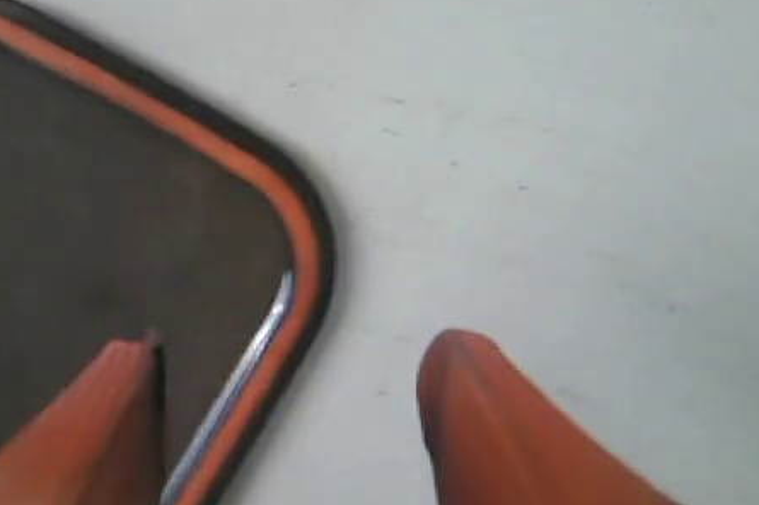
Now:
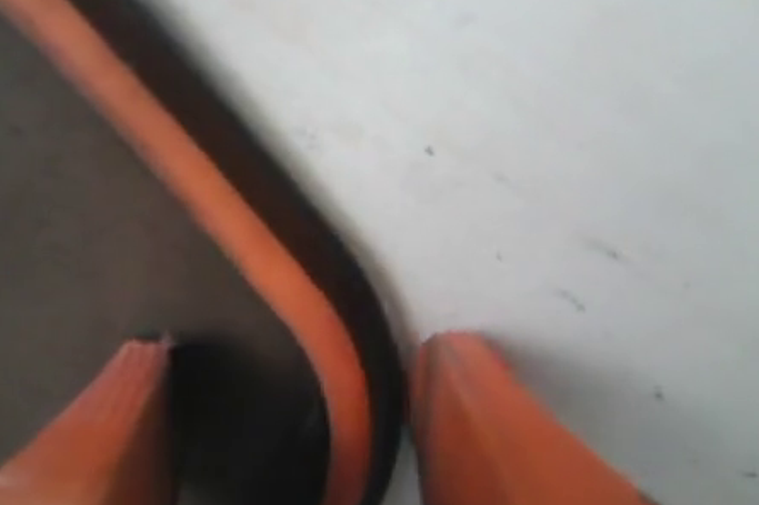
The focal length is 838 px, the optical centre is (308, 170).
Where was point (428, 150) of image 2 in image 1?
[293, 74]
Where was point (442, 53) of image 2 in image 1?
[280, 29]
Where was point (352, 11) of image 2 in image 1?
[234, 26]
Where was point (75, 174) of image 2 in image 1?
[143, 142]
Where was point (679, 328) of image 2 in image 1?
[447, 113]
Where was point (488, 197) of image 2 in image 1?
[329, 85]
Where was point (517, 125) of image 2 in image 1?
[327, 48]
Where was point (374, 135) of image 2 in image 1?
[266, 76]
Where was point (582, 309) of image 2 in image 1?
[397, 121]
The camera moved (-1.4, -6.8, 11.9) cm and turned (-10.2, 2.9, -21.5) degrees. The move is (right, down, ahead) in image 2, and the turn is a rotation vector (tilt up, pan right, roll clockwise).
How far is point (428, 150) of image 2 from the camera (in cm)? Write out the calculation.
In image 1: (293, 74)
Lens distortion: small
With the camera's turn undone = (293, 74) rotated by (10.2, -2.9, 21.5) degrees = (316, -85)
Disparity in y = -85 - 150 = -235 px
Pixels from centre = -85 - 170 = -255 px
Depth = (focal length * move down - pixels from centre * move ahead) / disparity = (838 * (-6.8) - (-255) * 11.9) / (-235) = (-5698.4 - (-3034.5)) / (-235) = -2663.9 / (-235) = 11.3 cm
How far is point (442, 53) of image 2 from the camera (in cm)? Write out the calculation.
In image 1: (280, 29)
Lens distortion: small
With the camera's turn undone = (280, 29) rotated by (10.2, -2.9, 21.5) degrees = (321, -136)
Disparity in y = -136 - 53 = -189 px
Pixels from centre = -136 - 170 = -306 px
Depth = (focal length * move down - pixels from centre * move ahead) / disparity = (838 * (-6.8) - (-306) * 11.9) / (-189) = (-5698.4 - (-3641.4)) / (-189) = -2057 / (-189) = 10.9 cm
